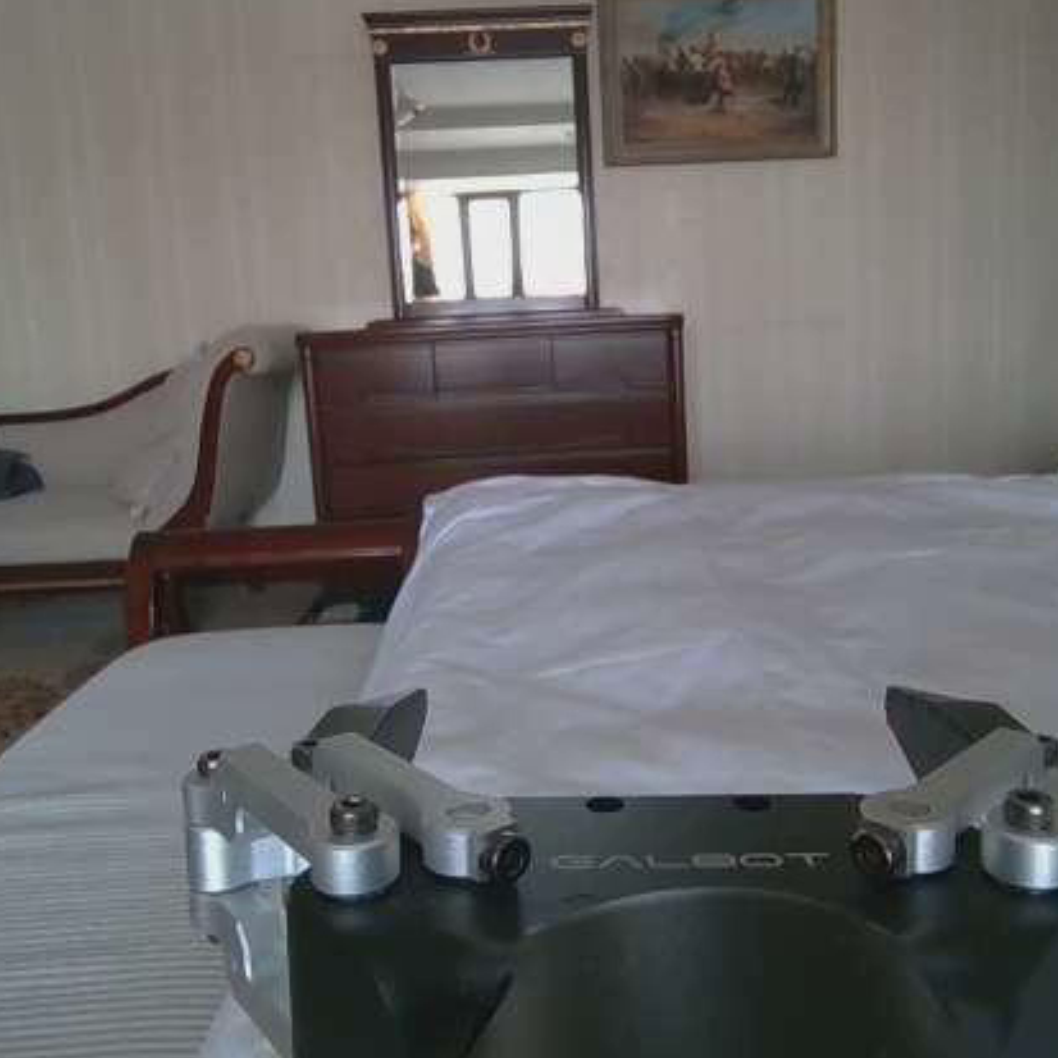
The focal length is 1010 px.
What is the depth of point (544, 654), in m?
0.863
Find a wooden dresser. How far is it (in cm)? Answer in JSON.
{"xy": [421, 406], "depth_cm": 299.5}
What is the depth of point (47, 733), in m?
1.164
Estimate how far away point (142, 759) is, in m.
1.073
